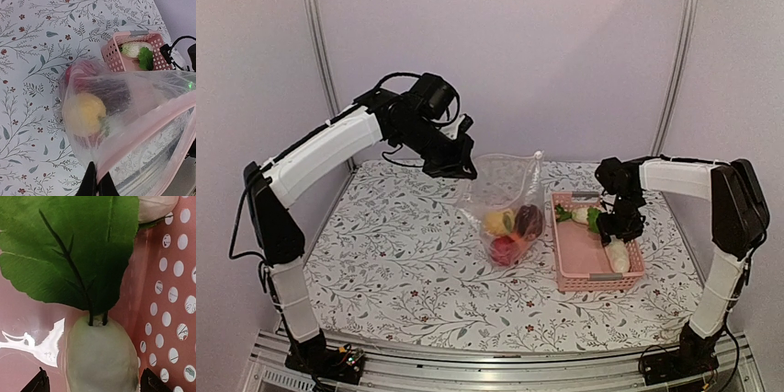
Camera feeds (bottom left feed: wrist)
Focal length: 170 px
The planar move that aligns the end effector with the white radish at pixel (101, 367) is 4 millimetres right and 17 millimetres up.
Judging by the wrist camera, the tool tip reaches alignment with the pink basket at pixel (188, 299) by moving up.
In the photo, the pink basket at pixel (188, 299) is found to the right of the gripper.
